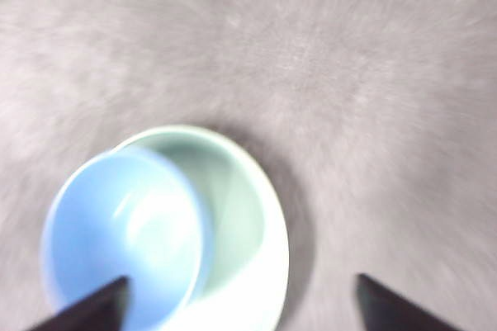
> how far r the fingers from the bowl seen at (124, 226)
Something like 20.1 centimeters.
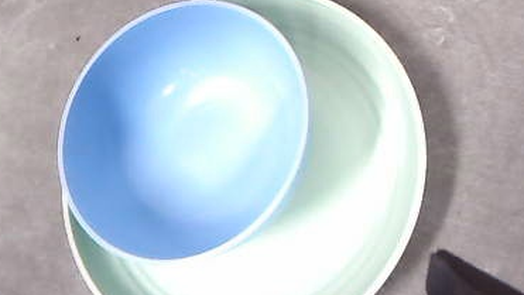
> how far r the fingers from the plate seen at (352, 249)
Something like 20.8 centimeters.
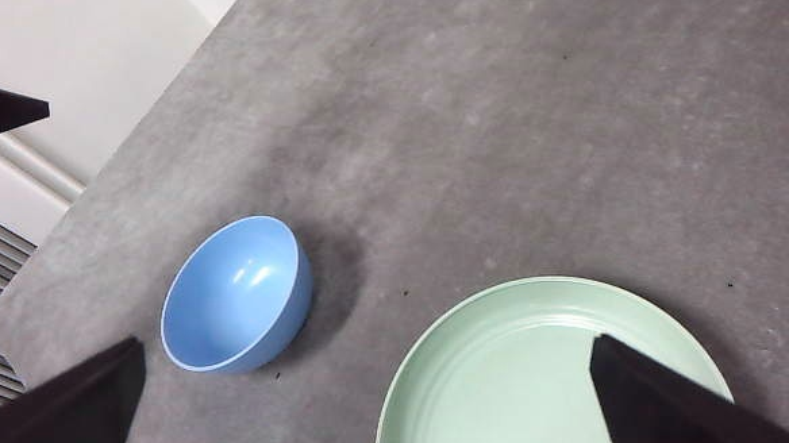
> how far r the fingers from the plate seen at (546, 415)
Something like 27.2 centimeters.
